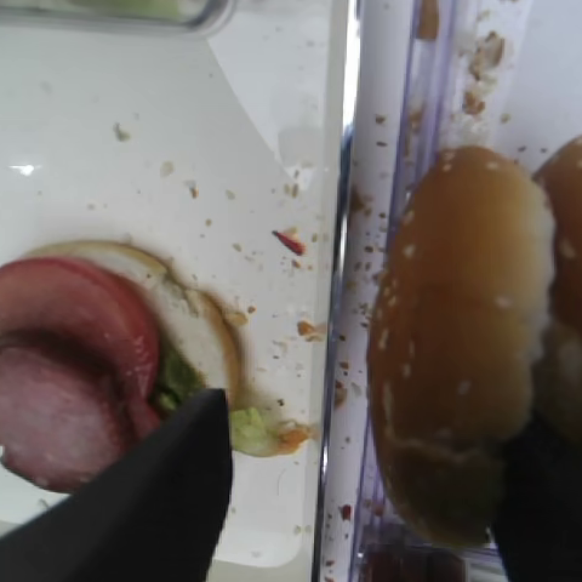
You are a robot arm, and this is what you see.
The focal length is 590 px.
How far does the meat patty located at (43,400) sit to either side of the jaws? [mm]
91 millimetres to the left

How far forward along the gripper's pointing direction does the meat patty located at (43,400) sit relative to the gripper's fingertips? [mm]
About 50 millimetres

